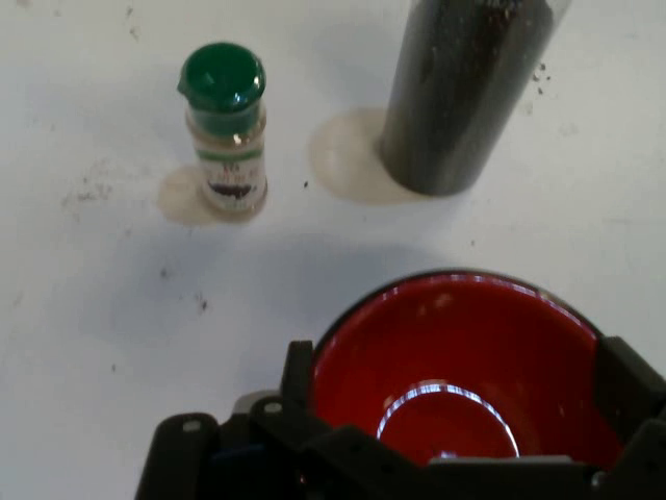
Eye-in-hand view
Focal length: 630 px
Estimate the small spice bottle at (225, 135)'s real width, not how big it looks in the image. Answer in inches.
Around 1.4 in across.

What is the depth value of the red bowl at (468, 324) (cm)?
Looks like 30.6 cm.

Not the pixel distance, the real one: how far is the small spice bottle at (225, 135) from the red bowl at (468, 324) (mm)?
It comes to 147 mm.

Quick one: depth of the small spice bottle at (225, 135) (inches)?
Around 11.5 in.

